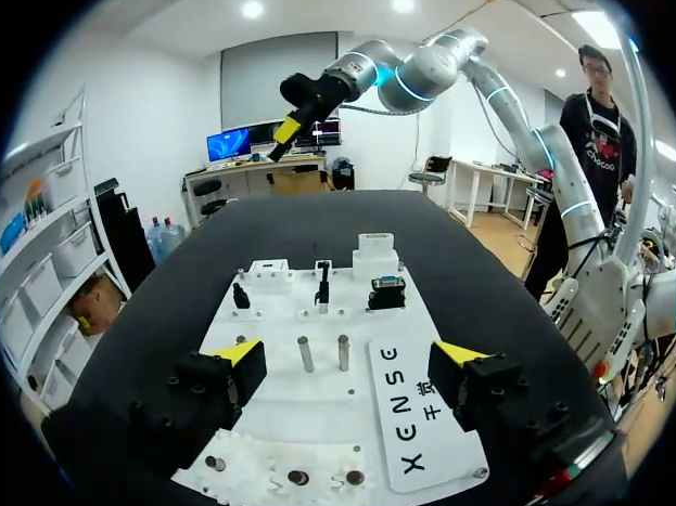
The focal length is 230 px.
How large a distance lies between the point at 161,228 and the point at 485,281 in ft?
7.10

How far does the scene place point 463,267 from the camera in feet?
1.08

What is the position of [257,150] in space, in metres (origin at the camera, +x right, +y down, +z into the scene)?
(-1.094, -1.400, 2.747)

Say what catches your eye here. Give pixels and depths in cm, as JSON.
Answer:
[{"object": "board", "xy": [315, 419], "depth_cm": 13.9}]

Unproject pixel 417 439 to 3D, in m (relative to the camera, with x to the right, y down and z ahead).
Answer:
(0.056, 0.134, 0.116)

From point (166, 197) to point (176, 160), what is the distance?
1.506 ft

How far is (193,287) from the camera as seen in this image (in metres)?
0.31

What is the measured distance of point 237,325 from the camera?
23.1cm

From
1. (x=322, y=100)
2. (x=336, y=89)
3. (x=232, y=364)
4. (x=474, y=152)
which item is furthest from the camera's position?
(x=474, y=152)

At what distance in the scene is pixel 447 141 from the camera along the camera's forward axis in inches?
85.03

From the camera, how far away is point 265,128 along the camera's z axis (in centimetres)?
270.9

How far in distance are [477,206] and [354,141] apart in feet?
6.30

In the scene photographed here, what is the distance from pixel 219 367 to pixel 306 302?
0.659 ft

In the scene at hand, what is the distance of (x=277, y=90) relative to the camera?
2489 mm

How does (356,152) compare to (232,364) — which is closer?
(232,364)

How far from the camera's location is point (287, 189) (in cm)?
169.7

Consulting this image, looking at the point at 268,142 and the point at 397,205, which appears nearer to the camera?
the point at 397,205

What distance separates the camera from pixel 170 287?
0.31m
